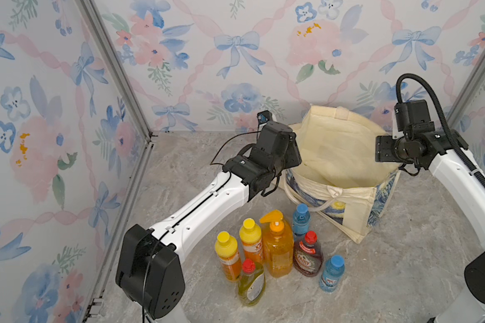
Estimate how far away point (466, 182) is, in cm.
52.4
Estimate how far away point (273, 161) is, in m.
0.640
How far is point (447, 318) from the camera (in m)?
0.633
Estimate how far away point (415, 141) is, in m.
0.616
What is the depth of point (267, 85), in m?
1.107
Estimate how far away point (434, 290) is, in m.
0.861
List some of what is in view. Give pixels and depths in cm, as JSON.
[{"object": "dark red Fairy bottle", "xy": [308, 258], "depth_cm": 80.3}, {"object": "blue bottle at back", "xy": [301, 220], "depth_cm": 85.9}, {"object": "orange pump soap bottle", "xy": [278, 240], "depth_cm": 79.1}, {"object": "yellow-green red cap bottle", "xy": [252, 284], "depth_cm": 75.0}]
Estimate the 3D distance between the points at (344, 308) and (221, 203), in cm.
51.7
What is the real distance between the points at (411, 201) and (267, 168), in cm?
63.8
